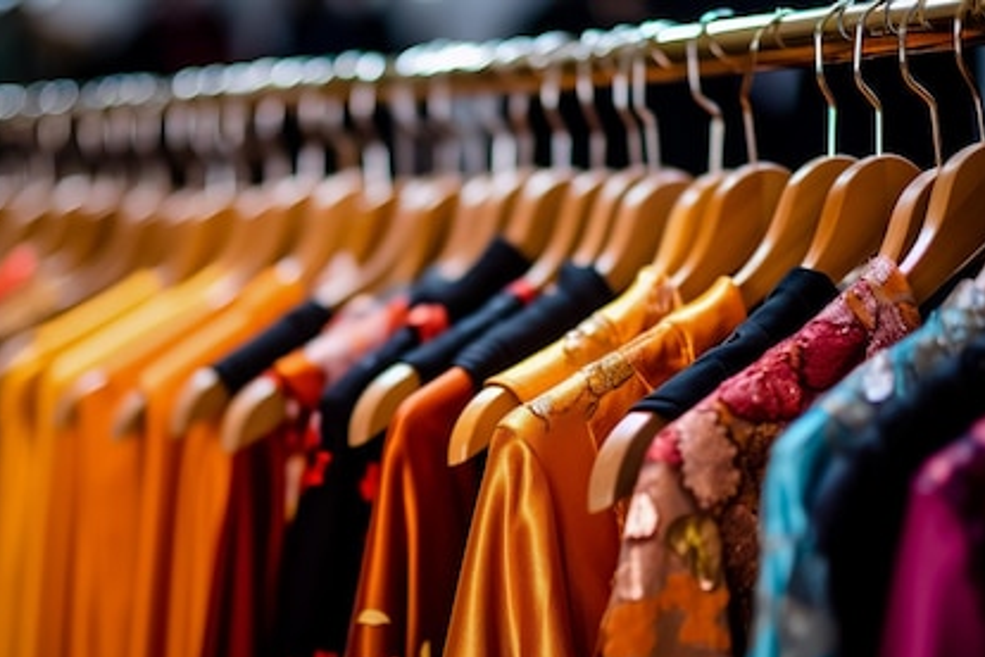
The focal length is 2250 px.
> So how far away from us is the wooden hanger at (610, 255) in this picture in feet? Round it.
5
> Let me know the depth of the hanger hook at (750, 79). Measure in feet. Round it.
5
> Quick one: depth of the spot at pixel (681, 274) in feet? Round it.
5
> Compute the depth of the spot at pixel (969, 551) in camera coordinates. Measure in feet. Round it.
4
